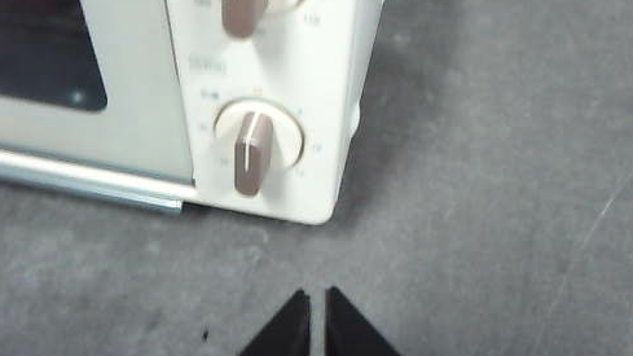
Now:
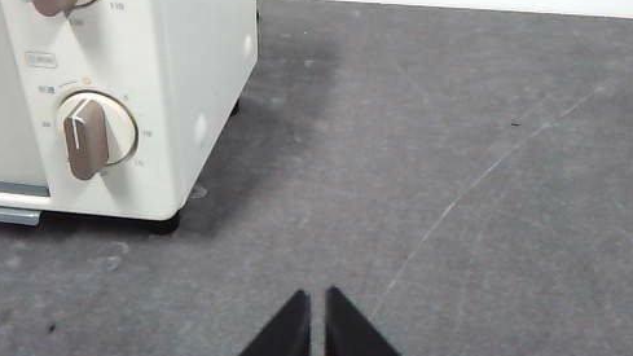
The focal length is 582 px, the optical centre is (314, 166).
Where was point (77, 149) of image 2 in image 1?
[245, 170]
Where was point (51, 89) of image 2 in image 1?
[214, 95]
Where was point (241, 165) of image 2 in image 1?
[371, 129]
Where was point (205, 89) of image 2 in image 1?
[361, 70]
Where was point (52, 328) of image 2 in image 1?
[205, 335]
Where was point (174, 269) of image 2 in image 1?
[318, 268]
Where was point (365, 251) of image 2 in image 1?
[520, 258]
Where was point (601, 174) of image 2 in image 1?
out of view
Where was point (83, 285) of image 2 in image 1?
[228, 282]
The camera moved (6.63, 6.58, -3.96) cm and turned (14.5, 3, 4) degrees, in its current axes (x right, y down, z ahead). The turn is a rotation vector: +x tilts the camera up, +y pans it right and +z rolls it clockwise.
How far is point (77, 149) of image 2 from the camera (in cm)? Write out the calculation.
In image 1: (245, 170)
Lens distortion: small
Corrected for the turn = (245, 170) rotated by (-14.5, -3, -4) degrees = (216, 328)
Disparity in y = 328 - 149 = 179 px
Pixels from centre = 328 - 166 = 162 px
Depth = (focal length * move down - pixels from centre * move ahead) / disparity = (582 * 6.58 - 162 * (-3.96)) / 179 = (3829.56 - (-641.52)) / 179 = 4471.08 / 179 = 25.0 cm
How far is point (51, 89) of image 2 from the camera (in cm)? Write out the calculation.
In image 1: (214, 95)
Lens distortion: small
Corrected for the turn = (214, 95) rotated by (-14.5, -3, -4) degrees = (182, 251)
Disparity in y = 251 - 89 = 162 px
Pixels from centre = 251 - 166 = 85 px
Depth = (focal length * move down - pixels from centre * move ahead) / disparity = (582 * 6.58 - 85 * (-3.96)) / 162 = (3829.56 - (-336.6)) / 162 = 4166.16 / 162 = 25.7 cm
